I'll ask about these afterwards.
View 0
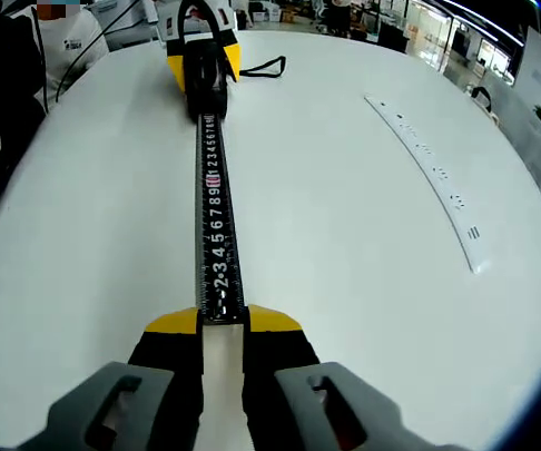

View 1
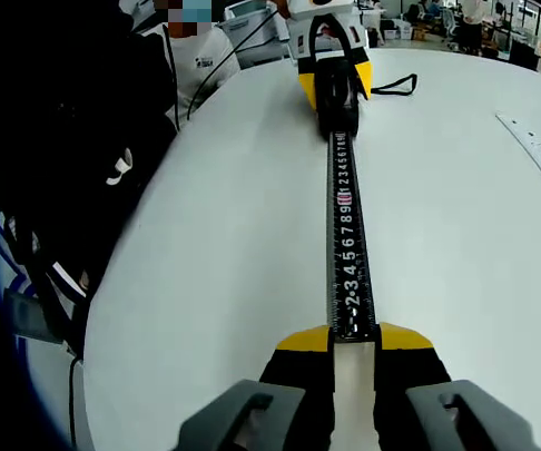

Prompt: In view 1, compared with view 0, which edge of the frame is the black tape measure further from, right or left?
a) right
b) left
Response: b

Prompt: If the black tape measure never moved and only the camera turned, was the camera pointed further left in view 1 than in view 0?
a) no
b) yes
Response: b

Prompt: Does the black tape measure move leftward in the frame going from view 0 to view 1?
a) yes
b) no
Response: b

